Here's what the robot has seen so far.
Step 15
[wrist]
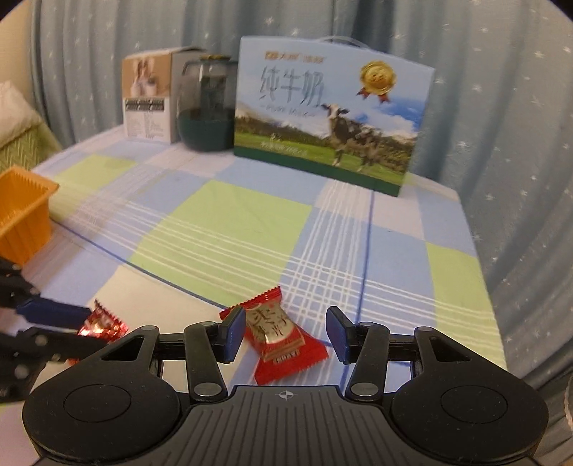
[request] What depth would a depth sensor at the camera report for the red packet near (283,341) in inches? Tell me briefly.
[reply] Somewhere near 6.3 in.
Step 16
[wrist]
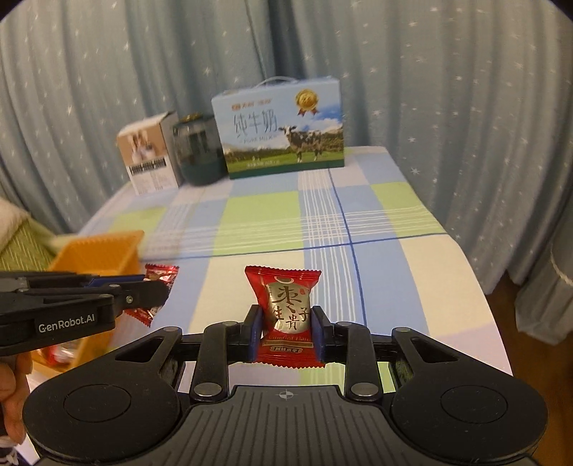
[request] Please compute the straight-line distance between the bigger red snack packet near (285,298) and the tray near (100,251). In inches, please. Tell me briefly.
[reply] It comes to 16.9 in.
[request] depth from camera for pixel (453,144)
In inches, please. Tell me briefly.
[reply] About 29.4 in from the camera.
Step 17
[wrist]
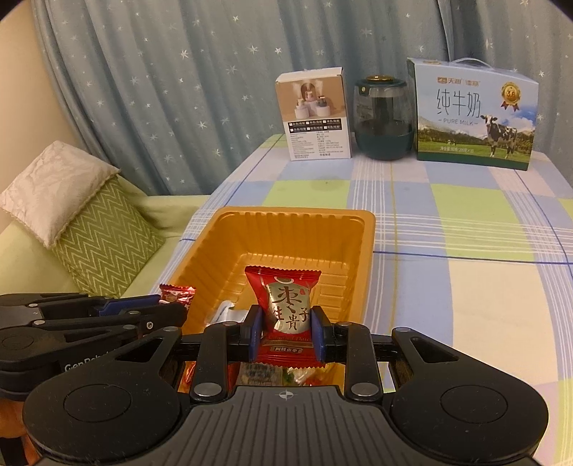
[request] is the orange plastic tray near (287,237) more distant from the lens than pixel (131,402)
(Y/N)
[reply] Y
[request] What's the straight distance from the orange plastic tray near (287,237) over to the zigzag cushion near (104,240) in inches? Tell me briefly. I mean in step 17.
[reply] Estimated: 32.6 in.
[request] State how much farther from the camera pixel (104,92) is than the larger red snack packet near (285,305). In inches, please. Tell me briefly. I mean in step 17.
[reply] That's about 26.1 in.
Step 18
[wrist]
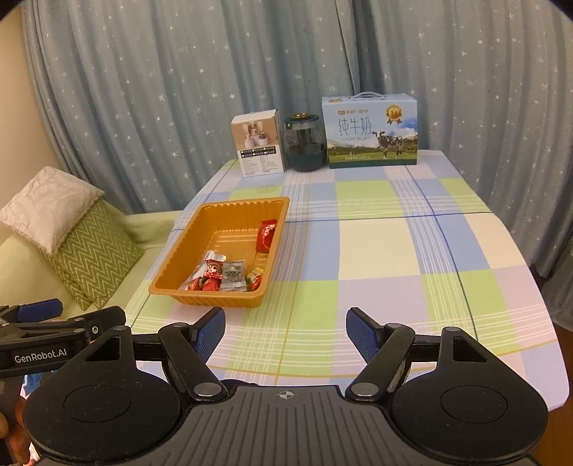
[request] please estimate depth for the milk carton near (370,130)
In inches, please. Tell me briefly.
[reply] 26.8 in.
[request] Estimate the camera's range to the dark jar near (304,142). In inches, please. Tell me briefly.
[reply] Close to 28.9 in.
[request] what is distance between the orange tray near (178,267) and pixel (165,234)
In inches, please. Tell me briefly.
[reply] Somewhere around 30.2 in.
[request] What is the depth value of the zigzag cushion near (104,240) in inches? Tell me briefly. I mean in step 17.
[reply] It's 32.6 in away.
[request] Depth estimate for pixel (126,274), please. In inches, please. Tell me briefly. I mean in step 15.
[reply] 8.5 in from the camera.
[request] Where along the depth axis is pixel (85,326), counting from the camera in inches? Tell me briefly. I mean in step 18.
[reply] I'd say 5.1 in.
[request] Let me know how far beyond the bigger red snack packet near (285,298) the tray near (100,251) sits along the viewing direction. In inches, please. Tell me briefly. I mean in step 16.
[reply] Something like 10.4 in.
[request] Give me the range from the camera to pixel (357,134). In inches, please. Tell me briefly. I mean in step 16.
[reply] Maybe 28.7 in.
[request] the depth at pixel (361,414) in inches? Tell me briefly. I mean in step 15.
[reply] 1.9 in or so.
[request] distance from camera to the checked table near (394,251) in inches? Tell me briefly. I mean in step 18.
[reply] That's 18.8 in.
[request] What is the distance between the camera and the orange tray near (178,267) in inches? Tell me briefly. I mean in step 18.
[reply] Depth: 19.1 in.
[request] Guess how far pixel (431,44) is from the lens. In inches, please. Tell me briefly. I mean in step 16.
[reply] Pixel (431,44) sits about 19.7 in away.
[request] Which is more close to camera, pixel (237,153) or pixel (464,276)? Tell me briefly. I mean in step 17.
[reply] Pretty sure it's pixel (464,276).
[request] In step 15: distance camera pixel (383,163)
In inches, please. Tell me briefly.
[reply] The depth is 13.8 in.
